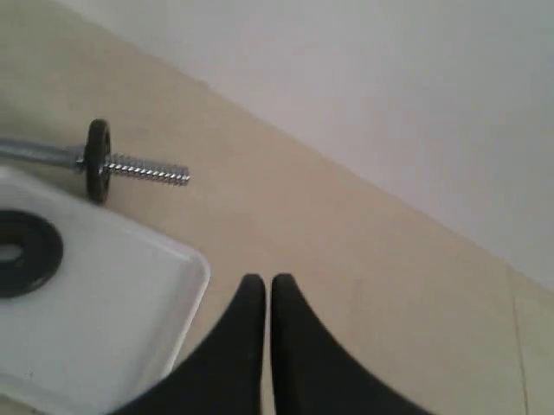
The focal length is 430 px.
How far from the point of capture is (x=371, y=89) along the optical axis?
0.607 m

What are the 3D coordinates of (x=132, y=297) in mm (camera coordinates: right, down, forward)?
(-139, 105, 418)

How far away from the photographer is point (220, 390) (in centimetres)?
6.6

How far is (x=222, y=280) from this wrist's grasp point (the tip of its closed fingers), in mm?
363

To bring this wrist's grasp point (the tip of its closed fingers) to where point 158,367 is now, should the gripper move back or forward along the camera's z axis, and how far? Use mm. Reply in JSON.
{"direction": "forward", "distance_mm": 262}

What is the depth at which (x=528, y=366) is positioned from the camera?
57.3 centimetres

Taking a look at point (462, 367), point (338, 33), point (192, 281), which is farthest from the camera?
point (338, 33)

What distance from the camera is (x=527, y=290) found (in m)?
0.686

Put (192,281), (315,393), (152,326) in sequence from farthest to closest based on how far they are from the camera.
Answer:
1. (192,281)
2. (152,326)
3. (315,393)

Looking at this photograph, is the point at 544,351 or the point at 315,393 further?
the point at 544,351

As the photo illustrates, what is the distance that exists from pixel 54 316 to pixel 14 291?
0.039 m

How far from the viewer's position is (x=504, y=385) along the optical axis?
53.4 centimetres

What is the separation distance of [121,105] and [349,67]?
12.69 inches

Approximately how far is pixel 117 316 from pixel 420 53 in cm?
47.1

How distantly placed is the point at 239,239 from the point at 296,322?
0.435 meters

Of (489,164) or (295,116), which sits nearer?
(489,164)

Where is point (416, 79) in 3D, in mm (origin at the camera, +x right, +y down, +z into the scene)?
(189, -148, 577)

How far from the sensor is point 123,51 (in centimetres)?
68.5

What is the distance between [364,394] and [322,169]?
0.629m

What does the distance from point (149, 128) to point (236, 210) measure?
0.171 m

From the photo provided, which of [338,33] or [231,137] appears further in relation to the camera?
[231,137]

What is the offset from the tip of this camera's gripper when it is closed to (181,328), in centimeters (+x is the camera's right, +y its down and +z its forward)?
(-9.0, 10.1, 29.1)

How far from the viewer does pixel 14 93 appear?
536 millimetres

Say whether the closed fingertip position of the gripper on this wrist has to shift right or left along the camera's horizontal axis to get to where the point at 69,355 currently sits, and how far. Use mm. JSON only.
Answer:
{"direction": "left", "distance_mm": 173}

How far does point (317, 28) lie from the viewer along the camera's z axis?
0.584m

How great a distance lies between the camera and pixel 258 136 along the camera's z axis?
0.678 metres

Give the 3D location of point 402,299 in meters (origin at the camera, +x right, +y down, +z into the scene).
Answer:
(0.165, 0.144, 0.561)
